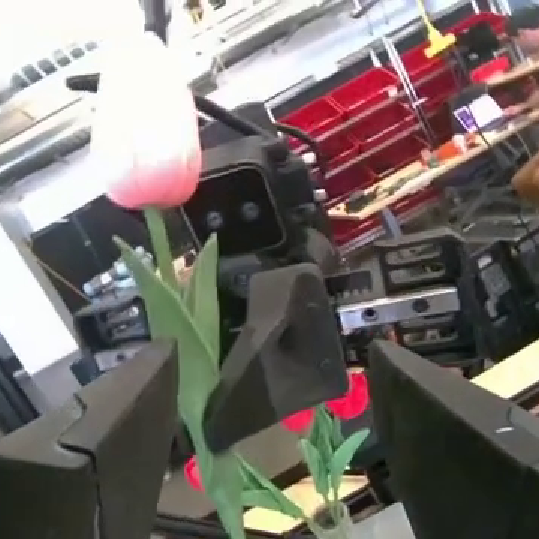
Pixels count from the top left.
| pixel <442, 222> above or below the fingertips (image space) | above |
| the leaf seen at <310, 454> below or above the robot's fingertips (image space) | below |
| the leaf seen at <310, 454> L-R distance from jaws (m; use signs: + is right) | 0.063 |
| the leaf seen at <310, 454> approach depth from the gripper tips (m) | 0.265 |
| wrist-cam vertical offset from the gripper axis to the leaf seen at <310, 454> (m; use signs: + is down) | 0.261 |
